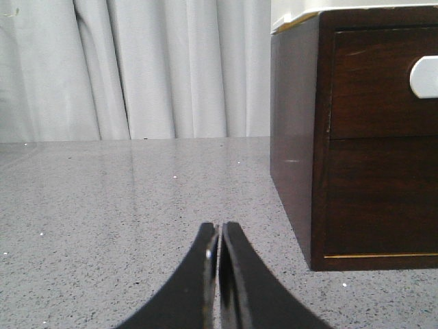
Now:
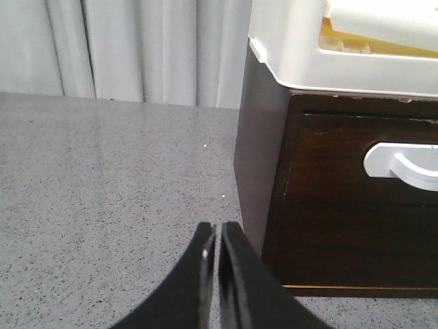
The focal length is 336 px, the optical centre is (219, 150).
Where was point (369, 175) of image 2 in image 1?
[419, 96]
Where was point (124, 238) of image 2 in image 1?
[161, 232]
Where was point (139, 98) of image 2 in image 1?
[171, 135]
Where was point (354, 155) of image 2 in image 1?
[397, 75]
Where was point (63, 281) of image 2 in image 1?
[97, 268]
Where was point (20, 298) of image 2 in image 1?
[53, 284]
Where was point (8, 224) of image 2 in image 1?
[44, 228]
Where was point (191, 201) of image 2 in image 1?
[229, 201]
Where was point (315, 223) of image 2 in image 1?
[367, 165]
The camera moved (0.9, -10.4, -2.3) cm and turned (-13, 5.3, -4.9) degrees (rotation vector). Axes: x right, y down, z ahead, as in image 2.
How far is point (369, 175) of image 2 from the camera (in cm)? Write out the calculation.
Same point in image 1: (419, 96)
Lens distortion: small
Corrected for the turn = (419, 96) rotated by (13, -5.3, 4.9) degrees = (396, 35)
Disparity in y = 35 - 175 = -140 px
Pixels from centre = 35 - 150 = -115 px
Depth = (focal length · move down - pixels from centre · move ahead) / disparity = (336 · (-10.4) - (-115) · (-2.3)) / (-140) = (-3494.4 - 264.5) / (-140) = -3758.9 / (-140) = 26.8 cm
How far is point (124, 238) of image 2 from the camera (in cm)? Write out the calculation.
Same point in image 1: (161, 232)
Lens distortion: small
Corrected for the turn = (161, 232) rotated by (13, -5.3, 4.9) degrees = (127, 149)
Disparity in y = 149 - 238 = -89 px
Pixels from centre = 149 - 150 = -1 px
Depth = (focal length · move down - pixels from centre · move ahead) / disparity = (336 · (-10.4) - (-1) · (-2.3)) / (-89) = (-3494.4 - 2.3) / (-89) = -3496.7 / (-89) = 39.3 cm
